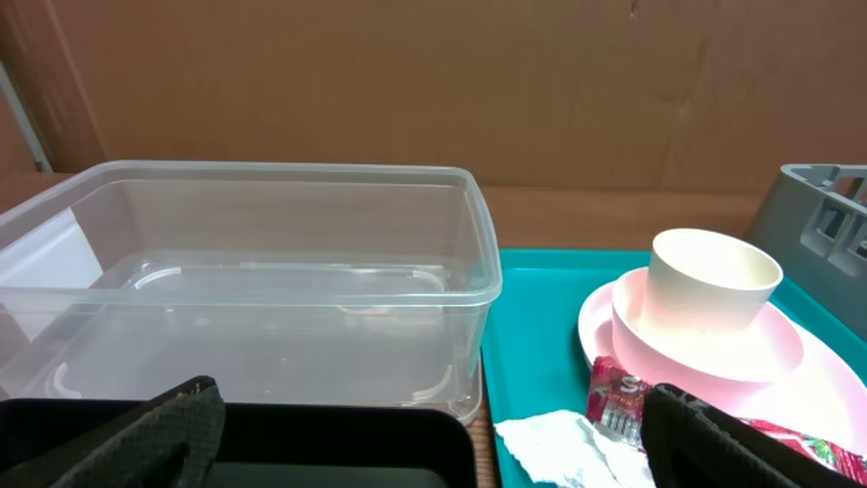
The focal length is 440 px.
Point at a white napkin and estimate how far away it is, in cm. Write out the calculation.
Location: (566, 456)
Edges: (508, 449), (634, 449)
Span in the image = 634 - 508 = 126 px
True span ≈ 7.5 cm
Distance from the camera = focal length * true span / span in the image = 440 * 7.5 / 126 = 26.2 cm
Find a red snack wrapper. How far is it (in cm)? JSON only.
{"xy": [618, 388], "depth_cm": 24.6}
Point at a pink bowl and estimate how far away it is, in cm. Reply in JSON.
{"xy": [763, 358], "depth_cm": 28.2}
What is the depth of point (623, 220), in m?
0.548
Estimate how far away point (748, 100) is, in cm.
56.6
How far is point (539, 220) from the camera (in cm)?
54.1
